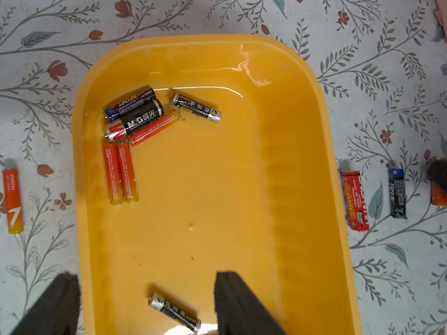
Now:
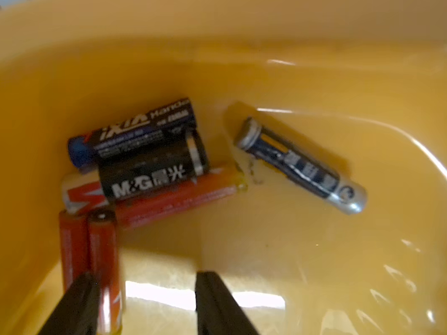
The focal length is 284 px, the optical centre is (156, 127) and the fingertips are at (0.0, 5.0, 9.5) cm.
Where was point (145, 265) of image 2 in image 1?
[145, 161]
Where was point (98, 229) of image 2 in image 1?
[122, 145]
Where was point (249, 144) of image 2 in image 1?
[176, 100]
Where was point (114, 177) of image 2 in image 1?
[127, 119]
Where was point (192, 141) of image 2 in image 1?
[155, 101]
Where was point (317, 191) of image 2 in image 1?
[203, 115]
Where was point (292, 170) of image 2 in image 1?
[193, 108]
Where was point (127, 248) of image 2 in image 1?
[136, 153]
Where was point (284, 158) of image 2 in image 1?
[189, 103]
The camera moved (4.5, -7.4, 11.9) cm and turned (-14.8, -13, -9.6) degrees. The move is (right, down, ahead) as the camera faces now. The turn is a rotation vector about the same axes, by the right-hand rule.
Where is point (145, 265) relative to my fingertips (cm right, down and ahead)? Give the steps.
Same point in image 1: (145, 161)
Lens distortion: small
Without the rotation = (145, 161) rotated by (14.8, 13, 9.6) degrees = (211, 90)
Shift in y = 90 - 265 = -175 px
Pixels from centre = 90 - 127 = -37 px
Depth = (focal length * move down - pixels from centre * move ahead) / shift = (284 * (-7.4) - (-37) * 11.9) / (-175) = (-2101.6 - (-440.3)) / (-175) = -1661.3 / (-175) = 9.5 cm
Right of the camera ~ -0.4 cm
Down from the camera ~ 4.3 cm
From the fingertips = (right, down, depth) - fingertips = (-0.4, 4.3, 9.5) - (0.0, 5.0, 9.5) = (-0.4, -0.7, 0.0) cm
If I closed now, would that point be between the fingertips? yes
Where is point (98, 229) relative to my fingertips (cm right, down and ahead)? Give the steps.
Same point in image 1: (122, 145)
Lens distortion: small
Without the rotation = (122, 145) rotated by (14.8, 13, 9.6) degrees = (190, 70)
Shift in y = 70 - 229 = -159 px
Pixels from centre = 70 - 127 = -57 px
Depth = (focal length * move down - pixels from centre * move ahead) / shift = (284 * (-7.4) - (-57) * 11.9) / (-159) = (-2101.6 - (-678.3)) / (-159) = -1423.3 / (-159) = 9.0 cm
Right of the camera ~ -1.8 cm
Down from the camera ~ 3.0 cm
From the fingertips = (right, down, depth) - fingertips = (-1.8, 3.0, 9.0) - (0.0, 5.0, 9.5) = (-1.8, -2.0, -0.5) cm
If I closed now, would that point be between the fingertips? no
